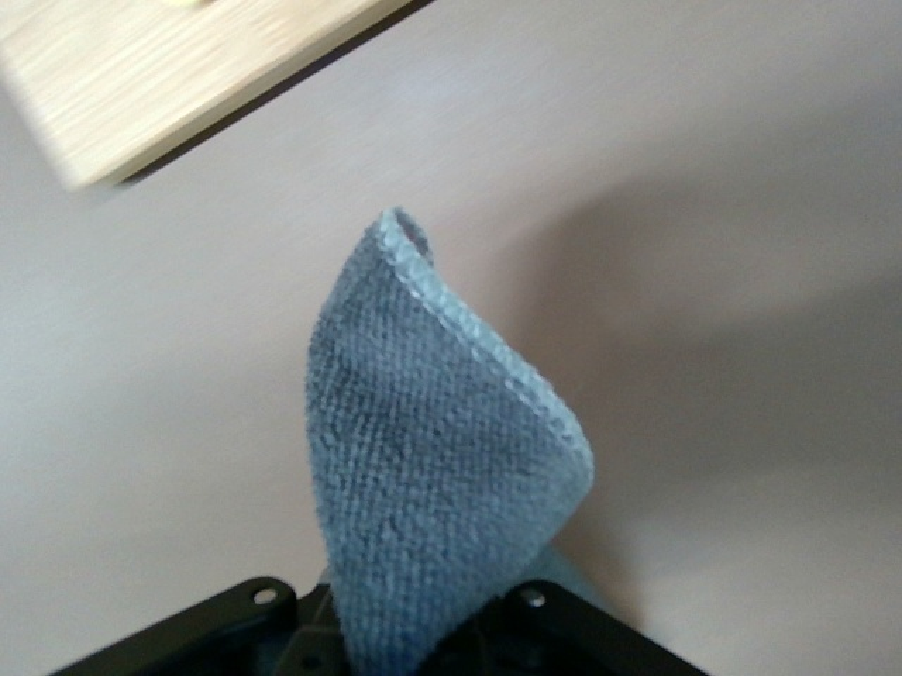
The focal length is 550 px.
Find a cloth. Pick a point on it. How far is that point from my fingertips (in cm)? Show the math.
Where the fingertips would meet: at (418, 538), depth ≈ 16.4 cm
Cloth: at (453, 458), depth ≈ 8.8 cm
Forward = object depth − fingertip depth = 8.8 − 16.4 = -7.6 cm
Right of the fingertips ≈ 1.1 cm
Down from the fingertips ≈ -4.1 cm
Distance = √(forward² + right² + down²) = √((-7.6)² + 1.1² + (-4.1)²) = 8.7 cm
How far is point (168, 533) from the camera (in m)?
0.270
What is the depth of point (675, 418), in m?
0.190
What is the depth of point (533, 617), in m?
0.103
